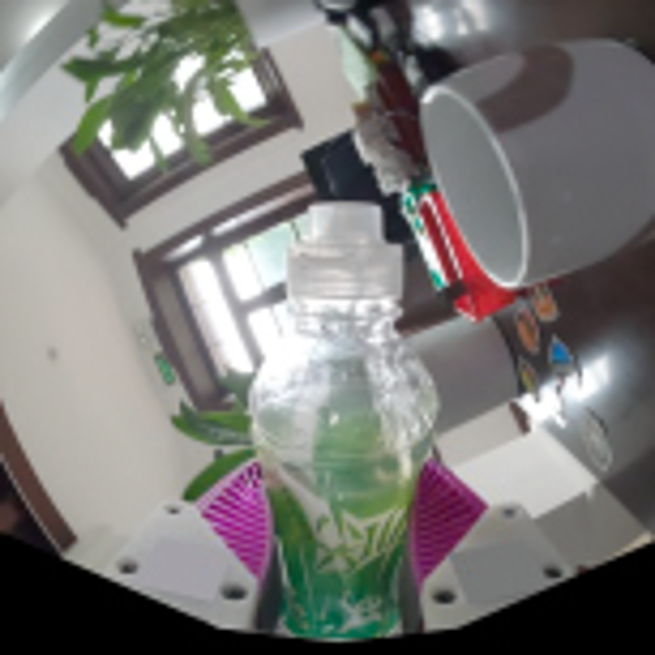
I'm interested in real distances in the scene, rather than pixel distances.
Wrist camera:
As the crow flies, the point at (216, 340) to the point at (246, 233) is 1.20 m.
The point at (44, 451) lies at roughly 2.01 m from the camera.
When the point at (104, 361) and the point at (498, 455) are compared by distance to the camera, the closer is the point at (498, 455).
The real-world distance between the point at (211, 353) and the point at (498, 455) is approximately 3.31 m.
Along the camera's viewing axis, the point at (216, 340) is 3.97 m out.
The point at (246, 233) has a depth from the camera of 3.69 m.
